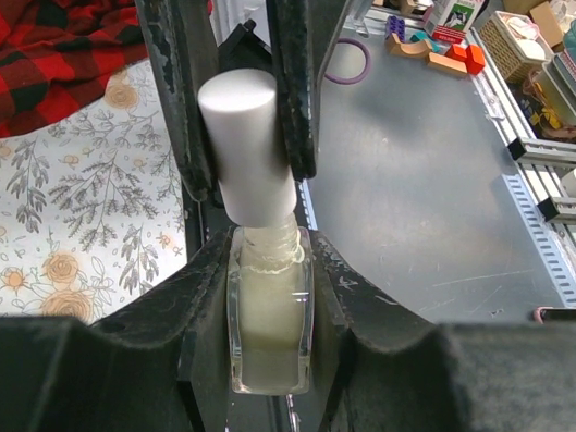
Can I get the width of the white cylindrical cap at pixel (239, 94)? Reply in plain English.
Approximately 1.4 centimeters.
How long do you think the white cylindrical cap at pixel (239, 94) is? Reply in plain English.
I make the white cylindrical cap at pixel (239, 94) about 3.4 centimeters.
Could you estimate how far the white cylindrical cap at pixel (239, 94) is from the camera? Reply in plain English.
The white cylindrical cap at pixel (239, 94) sits about 8.7 centimeters away.
